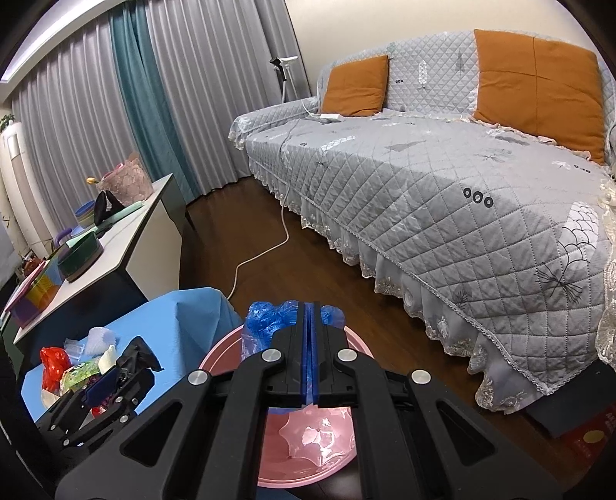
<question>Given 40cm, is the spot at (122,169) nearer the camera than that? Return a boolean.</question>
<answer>False</answer>
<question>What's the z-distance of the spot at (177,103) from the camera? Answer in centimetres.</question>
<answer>Depth: 153cm.</answer>
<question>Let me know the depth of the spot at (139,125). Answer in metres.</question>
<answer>The depth is 1.44m.</answer>
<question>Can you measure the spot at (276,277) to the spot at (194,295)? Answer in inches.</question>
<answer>Somewhere around 17in.</answer>
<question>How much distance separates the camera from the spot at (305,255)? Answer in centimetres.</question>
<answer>Maybe 93cm.</answer>
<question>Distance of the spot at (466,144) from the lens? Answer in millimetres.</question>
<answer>Maybe 381mm.</answer>
